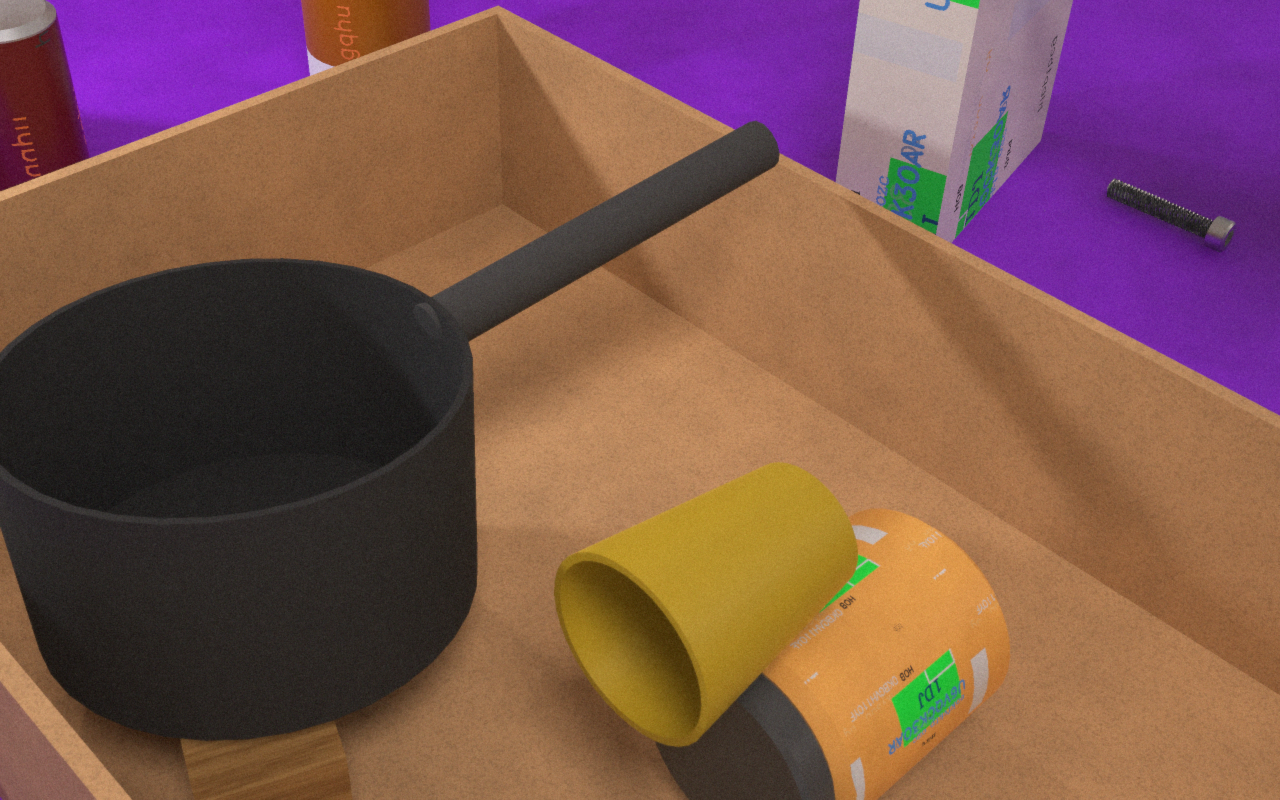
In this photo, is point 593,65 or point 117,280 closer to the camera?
point 117,280

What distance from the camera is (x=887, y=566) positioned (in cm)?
53.9

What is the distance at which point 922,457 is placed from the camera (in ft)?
2.305

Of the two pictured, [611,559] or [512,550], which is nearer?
[611,559]

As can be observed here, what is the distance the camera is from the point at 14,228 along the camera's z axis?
65.4 centimetres

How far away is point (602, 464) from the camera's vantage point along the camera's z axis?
702 mm

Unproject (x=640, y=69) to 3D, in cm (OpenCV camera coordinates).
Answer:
(0.0, -21.8, 100.3)

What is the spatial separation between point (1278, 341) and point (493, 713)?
0.468 meters

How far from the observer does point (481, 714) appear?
0.589 metres

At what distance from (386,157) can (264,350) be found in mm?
199

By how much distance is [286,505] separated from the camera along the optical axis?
18.45 inches

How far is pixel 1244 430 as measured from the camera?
0.567 m

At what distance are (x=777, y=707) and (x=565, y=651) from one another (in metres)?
0.140

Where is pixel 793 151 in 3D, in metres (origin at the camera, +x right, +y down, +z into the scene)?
(0.094, -0.152, 0.929)

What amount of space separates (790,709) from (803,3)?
27.86 inches

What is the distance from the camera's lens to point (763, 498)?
48.8 cm

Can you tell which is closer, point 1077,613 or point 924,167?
point 1077,613
